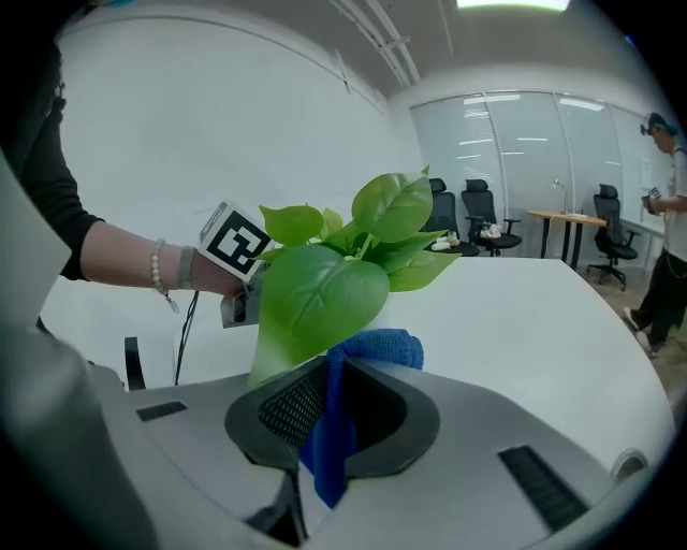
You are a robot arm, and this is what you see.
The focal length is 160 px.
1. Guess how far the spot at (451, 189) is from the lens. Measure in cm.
192.6 centimeters
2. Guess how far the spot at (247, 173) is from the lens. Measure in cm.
50.1 centimeters
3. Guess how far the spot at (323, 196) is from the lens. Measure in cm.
83.7 centimeters
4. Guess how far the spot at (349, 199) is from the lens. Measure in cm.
102.6 centimeters
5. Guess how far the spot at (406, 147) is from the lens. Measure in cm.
193.8 centimeters
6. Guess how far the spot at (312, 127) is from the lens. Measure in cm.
72.8 centimeters
